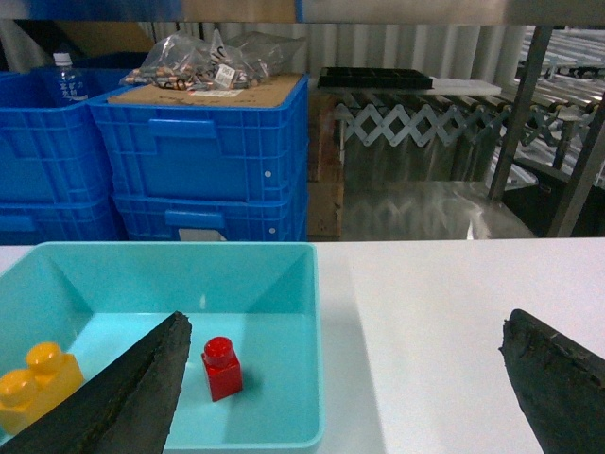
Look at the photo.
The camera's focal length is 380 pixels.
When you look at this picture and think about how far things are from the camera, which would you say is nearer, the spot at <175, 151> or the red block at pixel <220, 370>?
In the comparison between the spot at <175, 151> and the red block at pixel <220, 370>, the closer to the camera is the red block at pixel <220, 370>.
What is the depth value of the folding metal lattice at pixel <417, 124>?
Seen from the camera, the folding metal lattice at pixel <417, 124> lies at a depth of 151.6 cm.
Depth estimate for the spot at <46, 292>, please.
The range from the camera to the spot at <46, 292> is 42.8 cm.
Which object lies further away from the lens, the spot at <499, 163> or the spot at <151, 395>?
Between the spot at <499, 163> and the spot at <151, 395>, the one lying at greater depth is the spot at <499, 163>.
